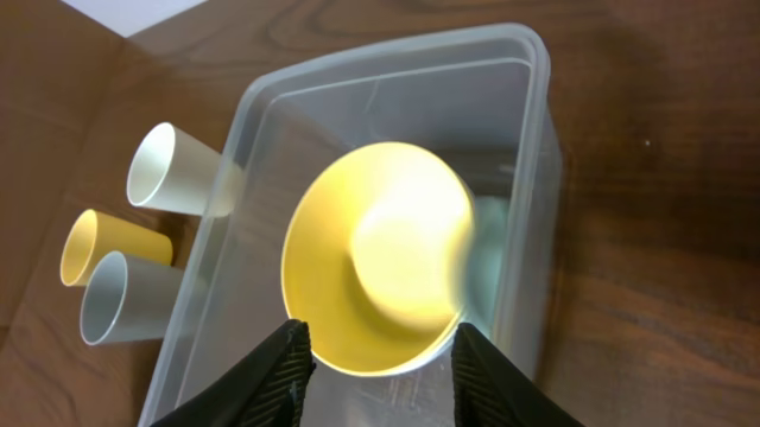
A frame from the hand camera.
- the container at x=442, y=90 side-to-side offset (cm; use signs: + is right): 3.0
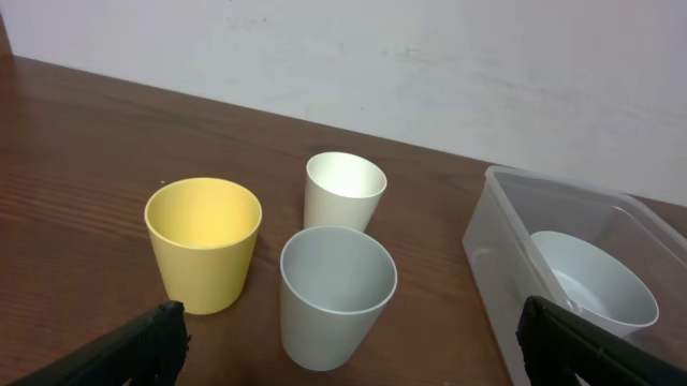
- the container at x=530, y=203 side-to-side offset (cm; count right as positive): 20.4
